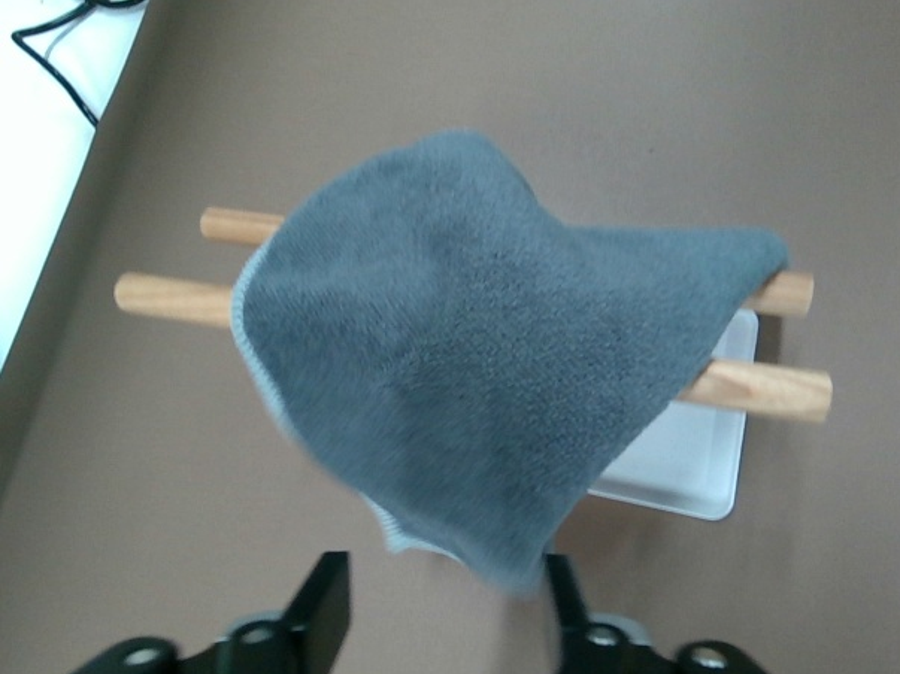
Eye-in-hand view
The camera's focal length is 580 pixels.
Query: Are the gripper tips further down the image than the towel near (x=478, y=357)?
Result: Yes.
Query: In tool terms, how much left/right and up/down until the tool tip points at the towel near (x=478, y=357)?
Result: 0.9 centimeters right / 6.4 centimeters up.
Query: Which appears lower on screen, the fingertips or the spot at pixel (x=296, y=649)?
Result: The spot at pixel (x=296, y=649).
